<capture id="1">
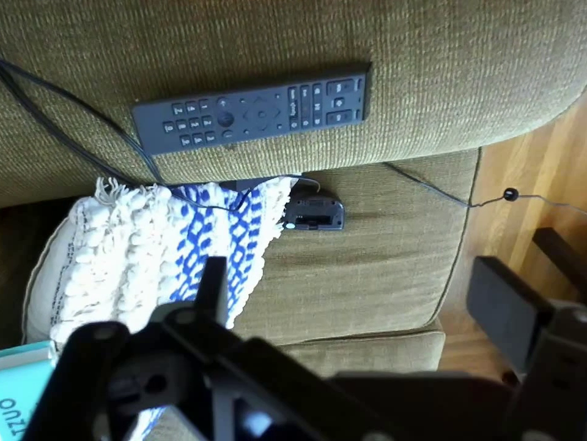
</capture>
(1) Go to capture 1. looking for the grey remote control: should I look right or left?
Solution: left
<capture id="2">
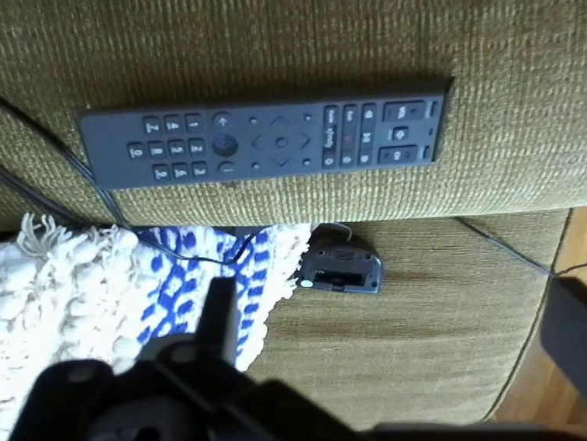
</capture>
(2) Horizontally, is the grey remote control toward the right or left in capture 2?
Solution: left
